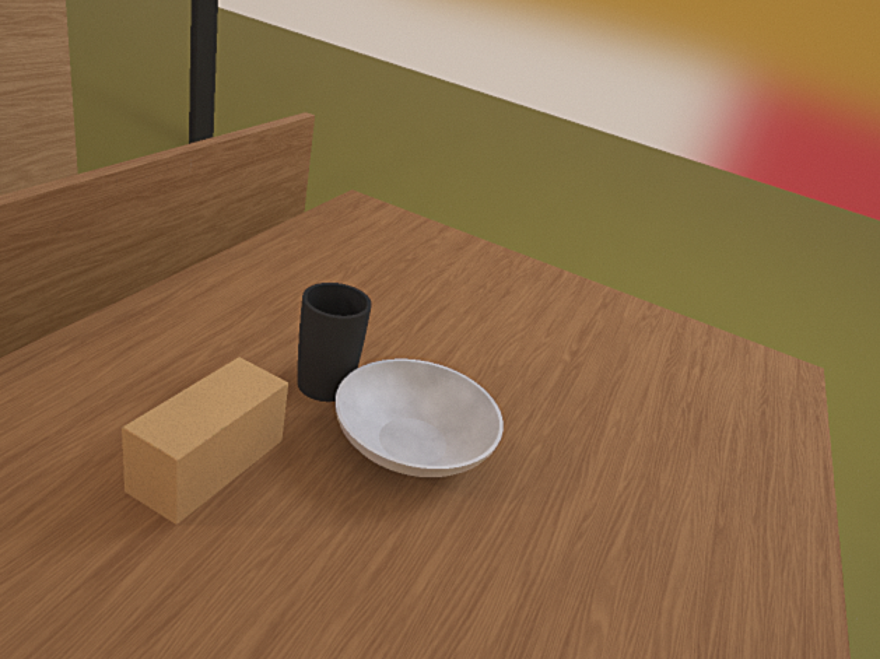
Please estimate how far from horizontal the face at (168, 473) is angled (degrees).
Approximately 90°.

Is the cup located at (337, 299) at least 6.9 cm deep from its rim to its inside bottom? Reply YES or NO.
YES.

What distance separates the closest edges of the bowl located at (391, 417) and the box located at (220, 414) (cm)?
Approximately 4.8 cm.

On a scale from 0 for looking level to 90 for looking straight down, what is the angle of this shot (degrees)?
Approximately 31°.

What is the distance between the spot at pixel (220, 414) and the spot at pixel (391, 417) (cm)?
Approximately 20.8 cm.

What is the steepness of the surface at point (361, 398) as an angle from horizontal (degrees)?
Approximately 40°.

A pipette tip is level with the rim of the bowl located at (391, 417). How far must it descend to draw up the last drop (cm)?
Approximately 4.4 cm.

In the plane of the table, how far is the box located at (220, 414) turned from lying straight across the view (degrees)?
Approximately 62°.

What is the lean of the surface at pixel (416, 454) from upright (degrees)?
Approximately 90°.

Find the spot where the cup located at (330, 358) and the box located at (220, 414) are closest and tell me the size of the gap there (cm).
Approximately 7.0 cm.

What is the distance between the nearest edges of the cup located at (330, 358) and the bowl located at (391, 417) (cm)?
Approximately 0.7 cm.

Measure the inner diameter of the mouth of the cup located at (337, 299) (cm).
Approximately 6.4 cm.

